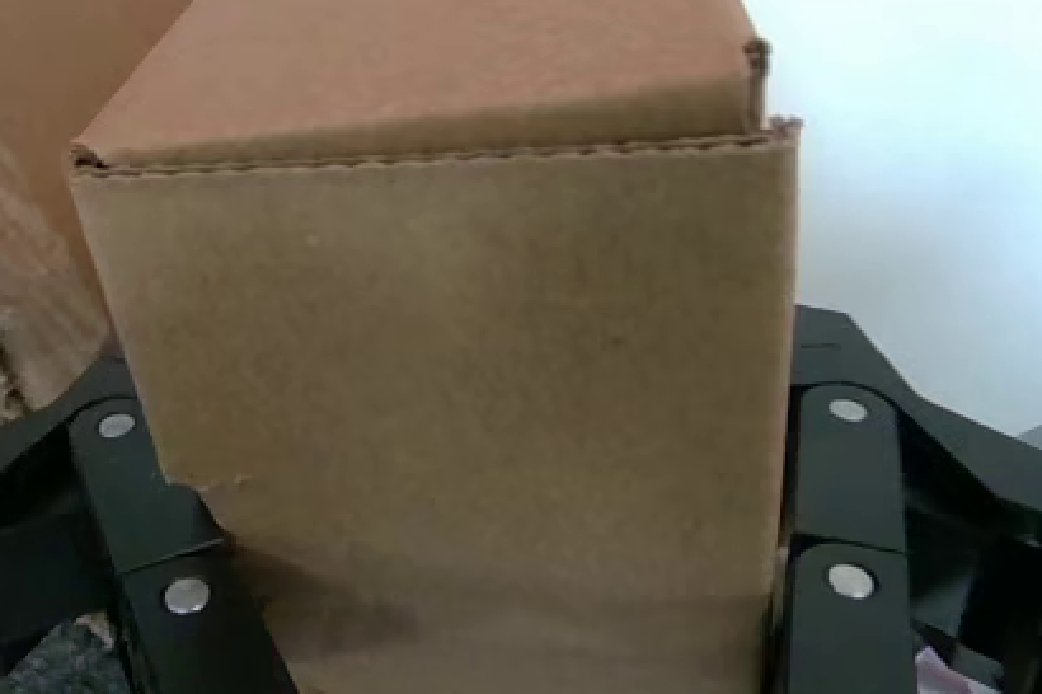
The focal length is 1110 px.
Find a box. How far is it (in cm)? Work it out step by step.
Pixel: (433, 184)
Endpoints: (85, 224), (794, 224)
Apparent size = 794 - 85 = 709 px
Physical size ~ 5.5 cm
Distance = focal length * physical size / apparent size = 1110 * 5.5 / 709 = 8.6 cm
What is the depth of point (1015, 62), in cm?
32.4
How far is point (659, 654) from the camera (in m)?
0.10
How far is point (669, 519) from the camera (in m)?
0.10
